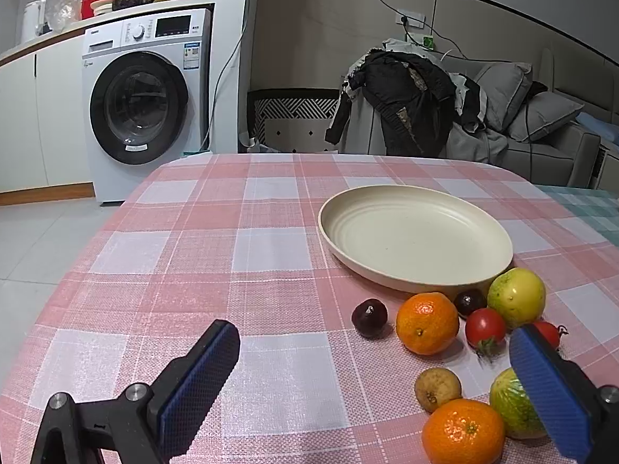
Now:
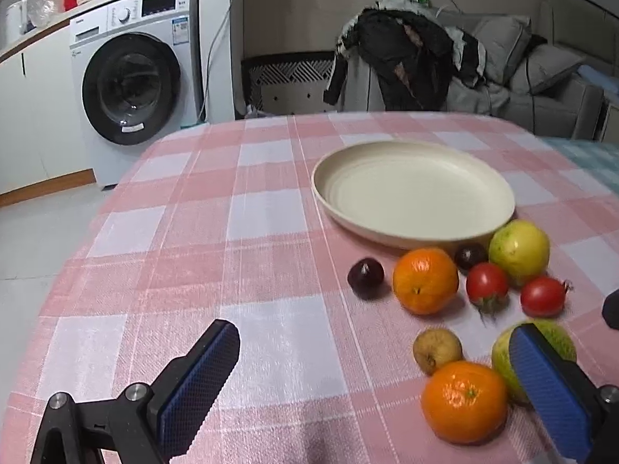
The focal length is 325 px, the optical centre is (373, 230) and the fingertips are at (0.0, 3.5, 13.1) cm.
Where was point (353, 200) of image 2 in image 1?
[357, 242]
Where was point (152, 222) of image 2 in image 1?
[157, 246]
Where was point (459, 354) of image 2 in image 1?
[459, 393]
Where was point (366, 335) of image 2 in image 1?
[368, 372]
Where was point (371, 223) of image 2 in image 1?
[376, 266]
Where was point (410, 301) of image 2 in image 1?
[412, 342]
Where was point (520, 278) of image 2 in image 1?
[516, 322]
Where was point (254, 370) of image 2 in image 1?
[257, 401]
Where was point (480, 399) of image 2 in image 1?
[479, 434]
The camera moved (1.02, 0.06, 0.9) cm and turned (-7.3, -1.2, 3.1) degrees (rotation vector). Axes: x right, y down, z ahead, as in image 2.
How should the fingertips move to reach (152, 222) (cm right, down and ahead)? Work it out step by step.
Same point in image 1: (157, 246)
Lens distortion: too large to triangulate
Depth by eye ≈ 27.2 cm
Right of the camera ≈ -22.3 cm
Down from the camera ≈ -0.9 cm
From the fingertips = (right, down, depth) - fingertips = (-22.3, -0.9, 27.2) - (0.0, 3.5, 13.1) = (-22.3, -4.4, 14.1) cm
Is that point where the fingertips would close? no
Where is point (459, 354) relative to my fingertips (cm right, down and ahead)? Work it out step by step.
Same point in image 1: (459, 393)
Lens distortion: too large to triangulate
Depth by eye ≈ 18.3 cm
Right of the camera ≈ 5.2 cm
Down from the camera ≈ 7.5 cm
From the fingertips = (right, down, depth) - fingertips = (5.2, 7.5, 18.3) - (0.0, 3.5, 13.1) = (5.2, 4.0, 5.2) cm
Is that point where the fingertips would close? no
